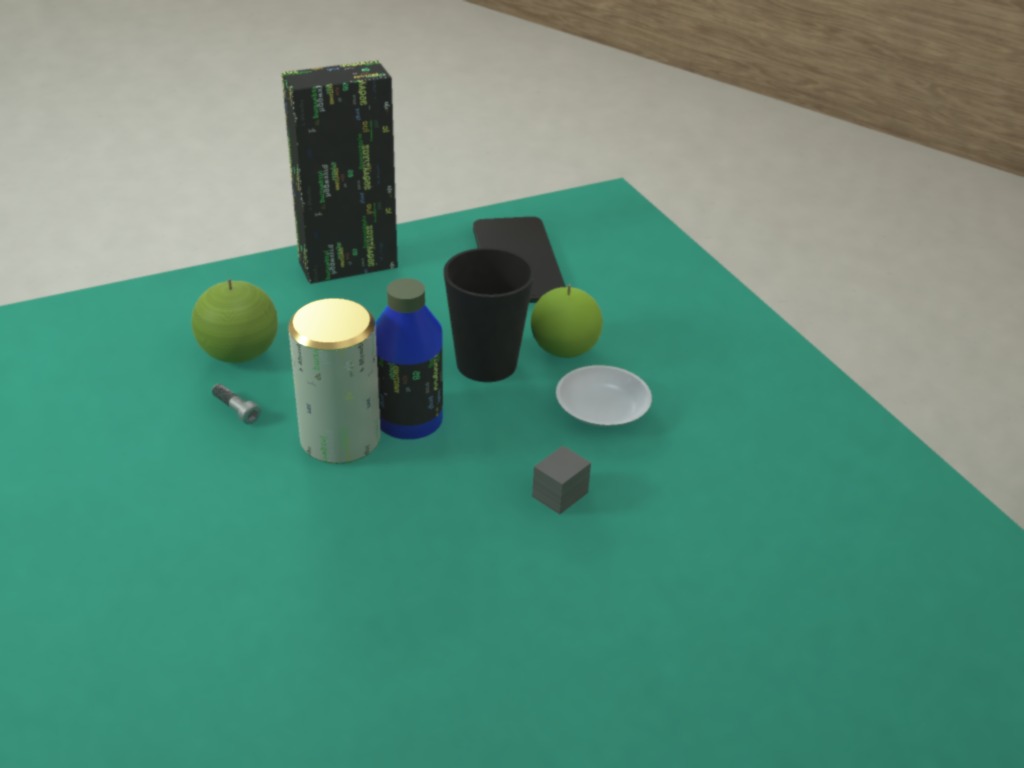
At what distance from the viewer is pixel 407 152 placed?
3213 millimetres

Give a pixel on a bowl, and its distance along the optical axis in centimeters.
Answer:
(603, 395), 102.3 centimeters

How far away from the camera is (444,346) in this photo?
1080mm

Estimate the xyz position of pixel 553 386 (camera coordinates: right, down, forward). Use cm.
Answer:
(3.7, 0.2, 103.7)

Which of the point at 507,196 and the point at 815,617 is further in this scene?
the point at 507,196

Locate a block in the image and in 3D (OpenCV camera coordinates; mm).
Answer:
(561, 479), at (38, 73, 893)

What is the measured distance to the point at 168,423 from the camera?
0.980 meters

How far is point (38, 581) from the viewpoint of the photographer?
83.7 cm

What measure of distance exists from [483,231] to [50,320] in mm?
438

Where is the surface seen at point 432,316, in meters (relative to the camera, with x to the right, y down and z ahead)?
(-0.064, -0.054, 0.933)

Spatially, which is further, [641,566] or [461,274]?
[461,274]

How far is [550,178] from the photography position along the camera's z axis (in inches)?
122.87

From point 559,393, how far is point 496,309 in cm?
9.2

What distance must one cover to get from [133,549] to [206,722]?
173mm

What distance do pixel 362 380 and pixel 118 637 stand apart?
0.256 metres

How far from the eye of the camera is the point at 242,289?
102.1 centimetres

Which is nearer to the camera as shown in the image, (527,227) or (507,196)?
(527,227)

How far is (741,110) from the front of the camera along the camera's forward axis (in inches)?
137.89

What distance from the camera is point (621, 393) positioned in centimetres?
102.6
